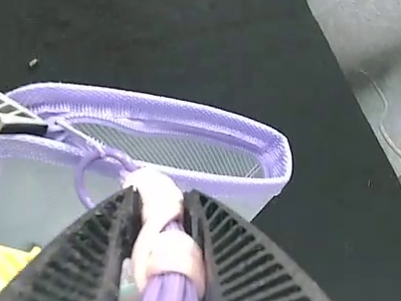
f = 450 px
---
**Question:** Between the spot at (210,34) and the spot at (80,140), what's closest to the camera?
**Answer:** the spot at (80,140)

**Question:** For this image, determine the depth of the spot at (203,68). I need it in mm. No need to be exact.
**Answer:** approx. 358 mm

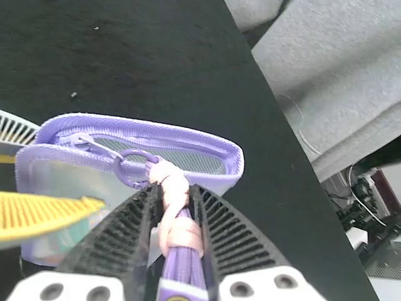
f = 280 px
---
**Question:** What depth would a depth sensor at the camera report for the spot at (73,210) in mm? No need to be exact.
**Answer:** approx. 161 mm

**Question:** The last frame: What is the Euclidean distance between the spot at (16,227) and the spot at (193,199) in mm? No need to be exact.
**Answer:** approx. 89 mm

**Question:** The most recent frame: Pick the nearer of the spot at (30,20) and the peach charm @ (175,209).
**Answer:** the peach charm @ (175,209)

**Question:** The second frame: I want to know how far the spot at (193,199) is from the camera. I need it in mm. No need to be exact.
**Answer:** approx. 118 mm

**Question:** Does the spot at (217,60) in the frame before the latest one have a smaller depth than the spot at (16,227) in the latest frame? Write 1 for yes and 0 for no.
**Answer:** 0

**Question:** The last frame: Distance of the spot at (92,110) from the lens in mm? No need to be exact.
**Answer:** approx. 303 mm

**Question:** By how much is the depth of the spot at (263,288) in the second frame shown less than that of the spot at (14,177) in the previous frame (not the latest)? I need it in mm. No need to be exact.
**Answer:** 102 mm

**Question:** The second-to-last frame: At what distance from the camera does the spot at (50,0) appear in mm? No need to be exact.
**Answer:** approx. 321 mm

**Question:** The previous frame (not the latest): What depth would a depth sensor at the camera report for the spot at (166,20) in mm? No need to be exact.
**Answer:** approx. 356 mm

